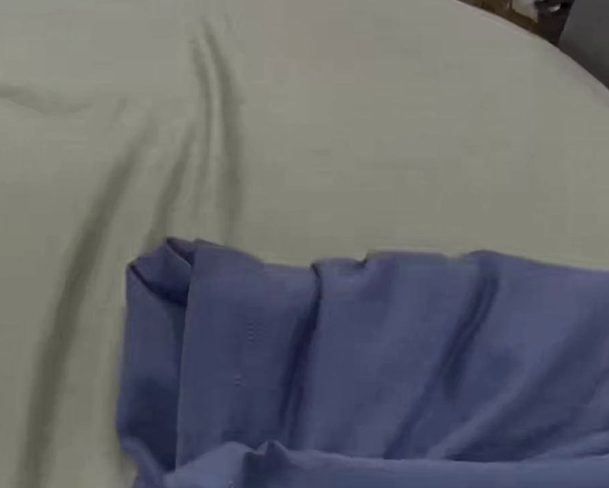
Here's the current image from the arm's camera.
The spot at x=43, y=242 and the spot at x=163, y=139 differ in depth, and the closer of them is the spot at x=43, y=242.
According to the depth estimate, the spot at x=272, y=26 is 16.1 inches from the camera.
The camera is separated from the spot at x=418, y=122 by 11.8 inches.
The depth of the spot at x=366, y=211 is 8.2 inches.
